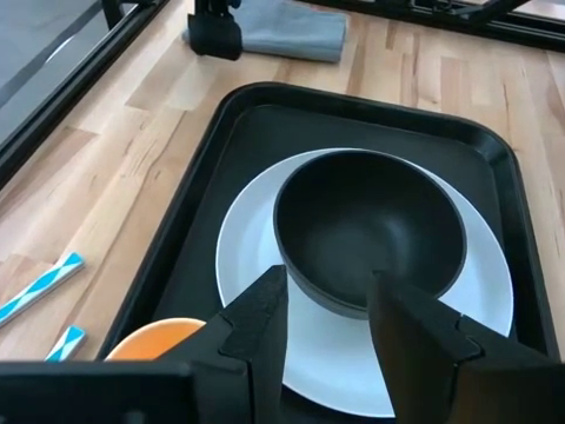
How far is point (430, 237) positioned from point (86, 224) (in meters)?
0.32

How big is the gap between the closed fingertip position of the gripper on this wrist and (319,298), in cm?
16.6

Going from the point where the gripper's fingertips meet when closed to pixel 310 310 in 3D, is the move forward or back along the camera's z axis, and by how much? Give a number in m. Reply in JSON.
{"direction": "forward", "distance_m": 0.211}

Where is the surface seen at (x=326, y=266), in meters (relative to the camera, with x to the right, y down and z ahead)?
(0.041, 0.051, 0.355)

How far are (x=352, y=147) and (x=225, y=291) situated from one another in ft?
0.77

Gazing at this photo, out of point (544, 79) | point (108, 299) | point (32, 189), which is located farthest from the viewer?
point (544, 79)

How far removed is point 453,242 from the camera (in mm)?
302

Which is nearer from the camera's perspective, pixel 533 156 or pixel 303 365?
pixel 303 365

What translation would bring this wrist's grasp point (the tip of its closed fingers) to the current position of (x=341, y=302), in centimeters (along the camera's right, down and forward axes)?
(2.7, 4.1, 14.8)

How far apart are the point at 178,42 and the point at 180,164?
0.777 ft

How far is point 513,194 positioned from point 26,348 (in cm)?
47.5

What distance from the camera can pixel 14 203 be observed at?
0.38 metres

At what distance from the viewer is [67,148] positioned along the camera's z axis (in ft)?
1.41

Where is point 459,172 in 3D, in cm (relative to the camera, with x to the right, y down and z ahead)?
(20.5, -4.6, 43.4)

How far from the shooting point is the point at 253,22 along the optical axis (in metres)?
0.57

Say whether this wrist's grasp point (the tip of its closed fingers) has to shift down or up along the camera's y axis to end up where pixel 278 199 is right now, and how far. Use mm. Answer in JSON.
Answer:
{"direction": "up", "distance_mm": 29}

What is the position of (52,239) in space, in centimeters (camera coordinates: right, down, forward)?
(-21.5, 2.6, 36.1)

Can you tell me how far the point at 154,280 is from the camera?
0.33 meters

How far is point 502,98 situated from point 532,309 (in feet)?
1.06

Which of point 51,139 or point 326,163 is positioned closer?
point 326,163

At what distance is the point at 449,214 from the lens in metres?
0.31

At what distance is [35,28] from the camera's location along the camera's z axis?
208.6 centimetres

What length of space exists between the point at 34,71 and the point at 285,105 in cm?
192.7

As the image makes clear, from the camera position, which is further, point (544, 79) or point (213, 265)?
point (544, 79)

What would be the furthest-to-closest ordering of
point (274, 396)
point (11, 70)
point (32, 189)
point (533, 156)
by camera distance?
point (11, 70)
point (533, 156)
point (32, 189)
point (274, 396)

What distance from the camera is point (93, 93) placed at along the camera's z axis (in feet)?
1.59

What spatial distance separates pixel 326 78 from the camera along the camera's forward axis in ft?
1.73
